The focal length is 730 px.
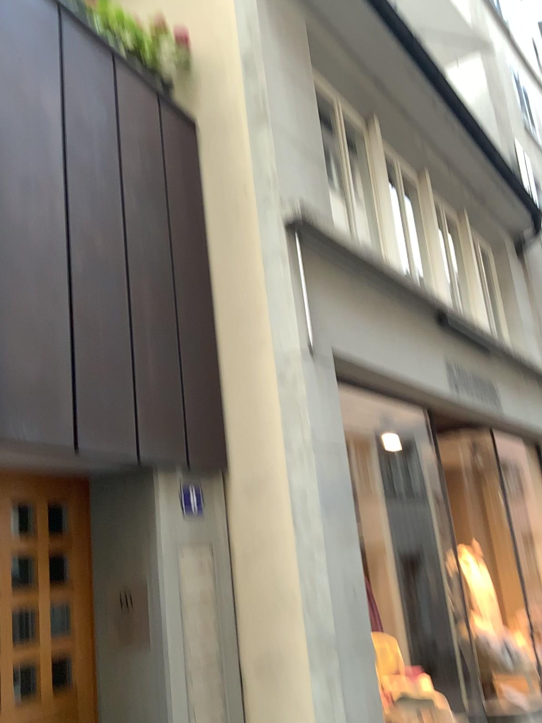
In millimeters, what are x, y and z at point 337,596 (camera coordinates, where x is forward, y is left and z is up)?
(3749, -342, -1212)

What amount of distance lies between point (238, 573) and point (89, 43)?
2.93 m

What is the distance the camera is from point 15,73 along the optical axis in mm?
3161

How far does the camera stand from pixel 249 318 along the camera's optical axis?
14.0 feet

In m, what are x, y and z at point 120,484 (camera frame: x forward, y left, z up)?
(3.61, 0.75, -0.61)

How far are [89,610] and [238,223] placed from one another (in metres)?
2.34

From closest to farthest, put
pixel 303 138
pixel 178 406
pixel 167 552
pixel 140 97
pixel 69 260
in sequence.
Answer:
pixel 69 260, pixel 167 552, pixel 178 406, pixel 140 97, pixel 303 138

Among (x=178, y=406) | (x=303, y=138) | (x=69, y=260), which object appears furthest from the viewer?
(x=303, y=138)

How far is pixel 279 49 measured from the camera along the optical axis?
4954mm

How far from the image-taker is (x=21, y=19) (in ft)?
10.8

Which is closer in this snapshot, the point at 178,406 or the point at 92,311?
the point at 92,311

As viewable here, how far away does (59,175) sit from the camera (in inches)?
129

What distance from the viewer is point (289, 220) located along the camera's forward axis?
439cm

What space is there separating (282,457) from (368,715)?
1345 mm

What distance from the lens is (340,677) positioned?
3.60 metres

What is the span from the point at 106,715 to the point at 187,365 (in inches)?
68.9

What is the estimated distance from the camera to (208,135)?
15.4 feet

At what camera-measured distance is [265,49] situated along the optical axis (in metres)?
4.83

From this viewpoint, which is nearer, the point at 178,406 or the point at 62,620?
the point at 62,620

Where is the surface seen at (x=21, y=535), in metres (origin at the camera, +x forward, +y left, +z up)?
(3.27, 1.12, -0.78)

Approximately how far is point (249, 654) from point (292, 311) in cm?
189

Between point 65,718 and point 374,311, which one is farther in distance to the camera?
point 374,311

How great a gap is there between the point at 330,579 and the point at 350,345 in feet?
4.88
